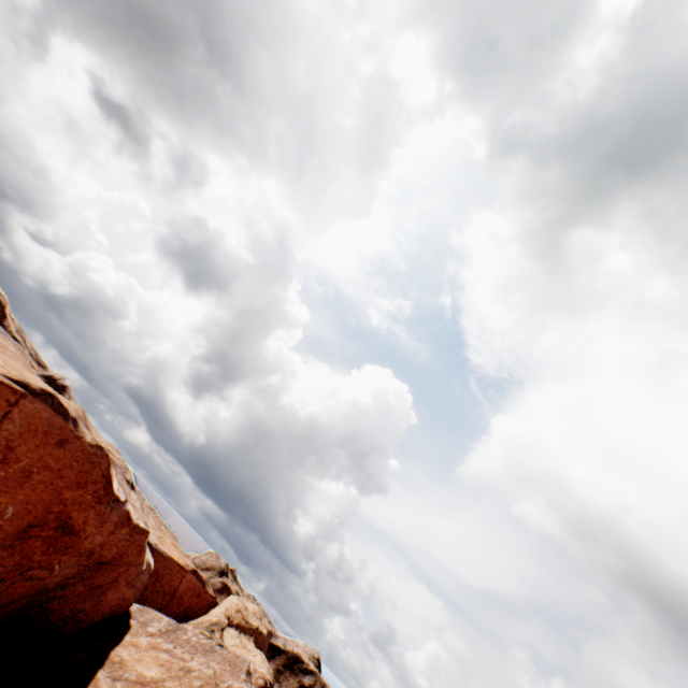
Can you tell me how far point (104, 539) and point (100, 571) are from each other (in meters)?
3.75

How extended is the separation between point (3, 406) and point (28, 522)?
5906 millimetres

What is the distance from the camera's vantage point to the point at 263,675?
3127cm

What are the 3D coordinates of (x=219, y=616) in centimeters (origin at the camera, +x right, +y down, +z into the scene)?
(-1185, 2602, 3284)

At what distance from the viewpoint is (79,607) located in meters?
19.6

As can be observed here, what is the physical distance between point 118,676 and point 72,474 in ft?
42.5

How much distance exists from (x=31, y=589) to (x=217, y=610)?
24.8 metres

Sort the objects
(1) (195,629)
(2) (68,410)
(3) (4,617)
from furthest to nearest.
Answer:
(1) (195,629)
(3) (4,617)
(2) (68,410)

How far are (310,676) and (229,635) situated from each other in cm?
1484

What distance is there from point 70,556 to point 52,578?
64.1 inches

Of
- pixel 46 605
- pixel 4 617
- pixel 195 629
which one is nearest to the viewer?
pixel 4 617

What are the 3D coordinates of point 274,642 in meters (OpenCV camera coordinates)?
(-8.80, 37.86, 43.66)

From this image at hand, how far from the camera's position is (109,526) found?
1709 centimetres

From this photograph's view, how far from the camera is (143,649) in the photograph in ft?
67.2

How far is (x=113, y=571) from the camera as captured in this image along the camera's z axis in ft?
66.3

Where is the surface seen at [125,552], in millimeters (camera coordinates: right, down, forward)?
(-12659, 12037, 19906)

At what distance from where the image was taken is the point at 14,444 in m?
11.4

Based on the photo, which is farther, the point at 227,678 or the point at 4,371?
the point at 227,678

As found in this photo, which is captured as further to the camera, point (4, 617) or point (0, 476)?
point (4, 617)

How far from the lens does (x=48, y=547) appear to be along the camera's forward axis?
14898mm

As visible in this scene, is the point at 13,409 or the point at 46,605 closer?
the point at 13,409

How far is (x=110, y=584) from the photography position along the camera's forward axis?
812 inches

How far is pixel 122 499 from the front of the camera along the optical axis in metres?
17.3
